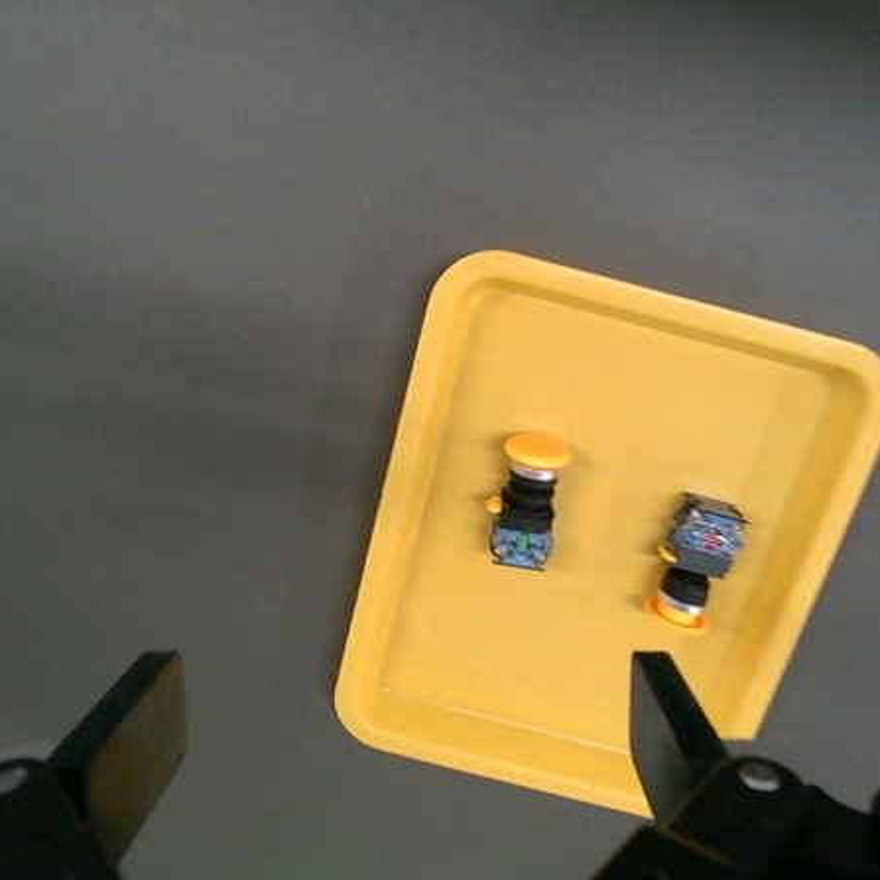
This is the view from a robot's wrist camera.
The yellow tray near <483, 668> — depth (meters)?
0.512 m.

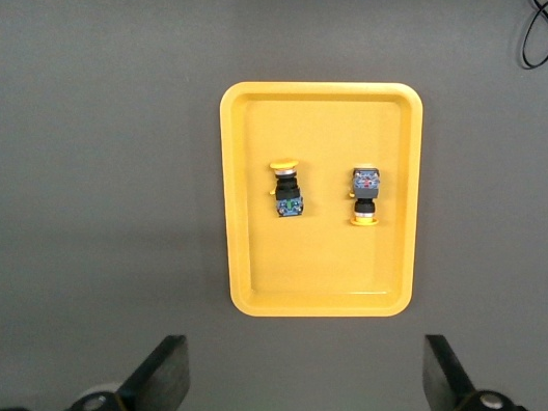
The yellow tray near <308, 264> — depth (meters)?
0.602 m.

